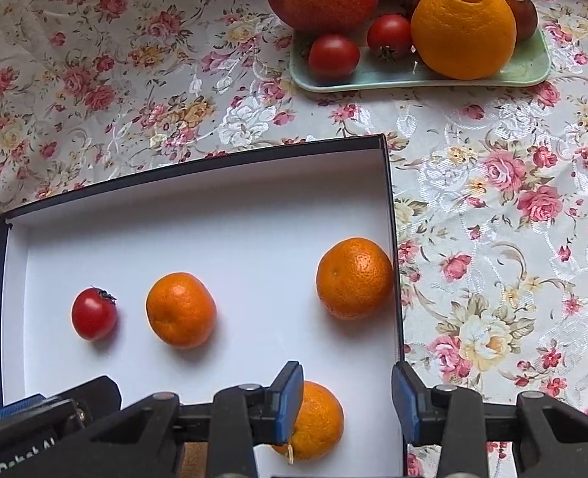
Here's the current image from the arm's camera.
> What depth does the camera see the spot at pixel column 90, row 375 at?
Looks like 24.7 centimeters.
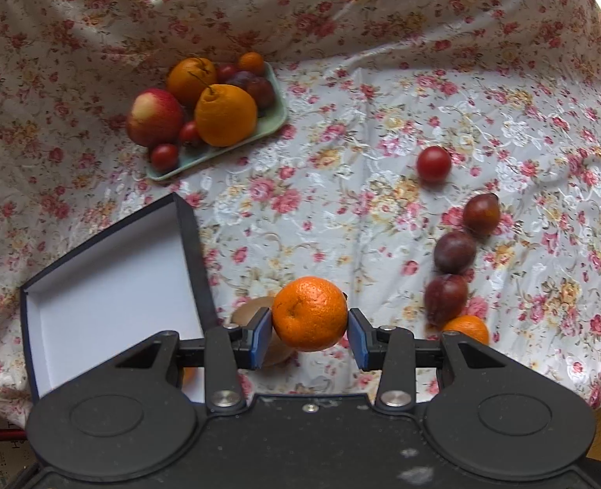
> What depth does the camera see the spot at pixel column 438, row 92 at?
Looks like 27.8 centimeters.
